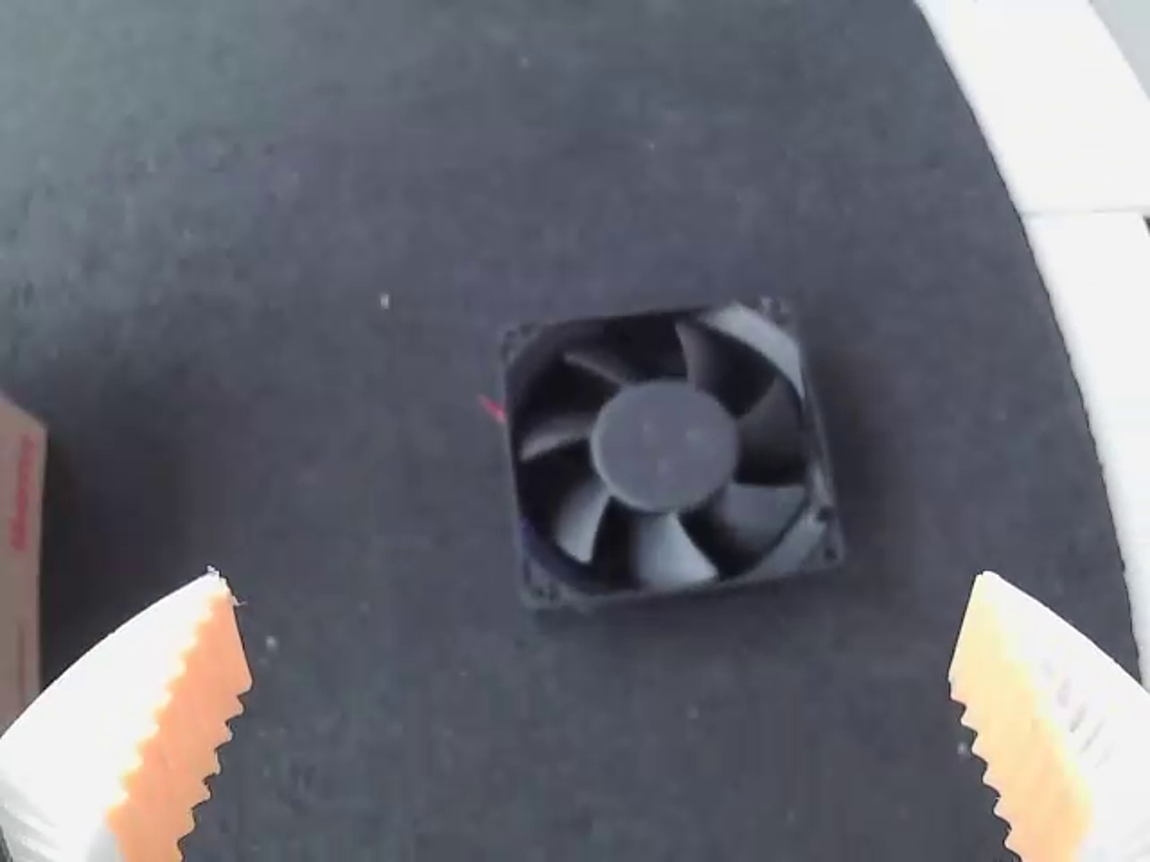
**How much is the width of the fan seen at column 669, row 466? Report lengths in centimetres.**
9 centimetres

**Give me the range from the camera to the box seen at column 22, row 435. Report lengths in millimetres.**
300 millimetres

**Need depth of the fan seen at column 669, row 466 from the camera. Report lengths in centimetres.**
29 centimetres

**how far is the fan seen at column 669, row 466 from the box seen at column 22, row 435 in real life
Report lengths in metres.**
0.23 metres

